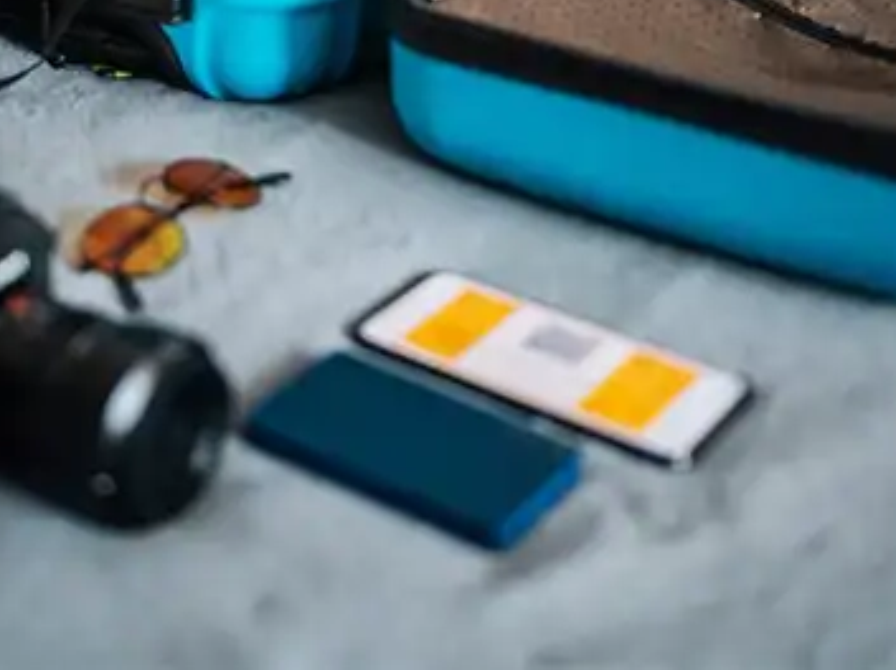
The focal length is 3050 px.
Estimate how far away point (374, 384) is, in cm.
137.0
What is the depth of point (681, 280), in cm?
147.3
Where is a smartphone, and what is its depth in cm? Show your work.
Pixel: (559, 364)
Edges: (366, 313), (732, 420)
Apparent size = √((732 - 366)² + (420 - 313)²) = 381 px
Physical size ≈ 17.4 cm
Depth = focal length · physical size / apparent size = 3050 · 17.4 / 381 = 139.3 cm
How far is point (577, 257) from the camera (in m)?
1.492
